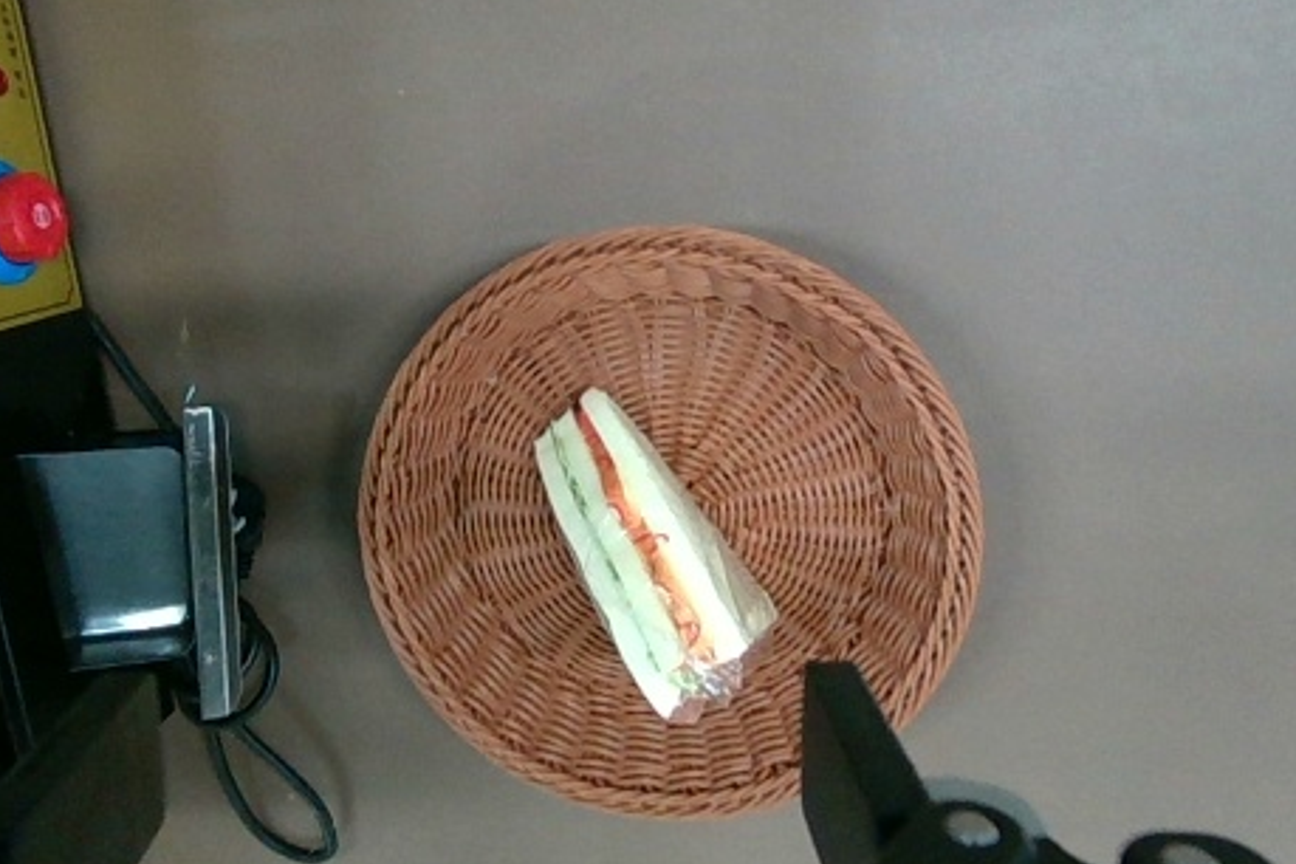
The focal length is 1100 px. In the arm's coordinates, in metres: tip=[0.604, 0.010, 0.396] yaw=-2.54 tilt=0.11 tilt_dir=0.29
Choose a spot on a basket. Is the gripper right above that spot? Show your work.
Basket: pixel (854, 391)
Where the gripper would land: (683, 321)
Gap right in the picture ≈ 0.083 m
Gap up in the picture ≈ -0.034 m
Picture right, in the arm's axes = (cos(yaw), sin(yaw)) = (cos(-2.54), sin(-2.54)) = (-0.824, -0.566)
Picture up, in the arm's axes = (-sin(yaw), cos(yaw)) = (0.566, -0.824)
Move = gap right × picture right + gap up × picture up = 0.083 × (-0.824, -0.566) + (-0.034) × (0.566, -0.824) = (-0.088, -0.019) m
Target = tip + move = (0.604, 0.010) + (-0.088, -0.019) = (0.516, -0.009) m
Length of the move = √((-0.088)² + (-0.019)²) = 0.090 m
Lined up (within 0.02 m)? 0.090 ≥ 0.02, so no
